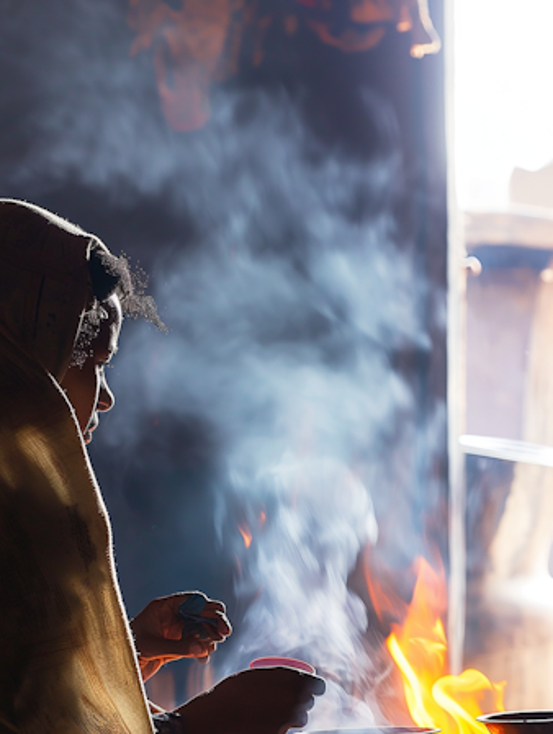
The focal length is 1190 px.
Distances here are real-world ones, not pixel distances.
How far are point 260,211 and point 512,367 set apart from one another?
17.6 feet

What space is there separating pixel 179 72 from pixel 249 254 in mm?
1163

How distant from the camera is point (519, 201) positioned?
49.8 ft

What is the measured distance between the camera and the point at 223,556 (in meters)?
7.09

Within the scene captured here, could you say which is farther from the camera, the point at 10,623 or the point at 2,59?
the point at 2,59

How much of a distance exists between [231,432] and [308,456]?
0.55 metres

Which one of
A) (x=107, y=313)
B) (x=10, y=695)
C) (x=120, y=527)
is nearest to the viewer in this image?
(x=10, y=695)

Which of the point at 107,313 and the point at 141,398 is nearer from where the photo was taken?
the point at 107,313

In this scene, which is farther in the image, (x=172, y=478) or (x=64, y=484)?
(x=172, y=478)

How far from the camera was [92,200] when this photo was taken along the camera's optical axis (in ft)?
23.3

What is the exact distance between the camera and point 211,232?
7.41 metres

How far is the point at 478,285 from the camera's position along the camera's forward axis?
12.1m

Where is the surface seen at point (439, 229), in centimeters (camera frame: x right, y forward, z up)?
(104, 783, 87)

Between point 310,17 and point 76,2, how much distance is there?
1508 millimetres

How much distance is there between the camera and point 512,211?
38.0 feet

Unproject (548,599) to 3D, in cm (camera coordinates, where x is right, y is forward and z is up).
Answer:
(179, 783, -153)

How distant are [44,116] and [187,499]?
238cm

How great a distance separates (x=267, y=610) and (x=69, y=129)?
3.08 m

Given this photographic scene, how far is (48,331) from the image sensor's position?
2.40 metres

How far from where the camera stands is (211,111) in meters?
7.51

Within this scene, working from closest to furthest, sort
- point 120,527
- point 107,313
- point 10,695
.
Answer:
point 10,695 < point 107,313 < point 120,527

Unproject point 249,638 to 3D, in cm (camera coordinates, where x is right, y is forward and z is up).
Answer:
(-16, 702, -162)

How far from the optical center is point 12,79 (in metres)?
7.04
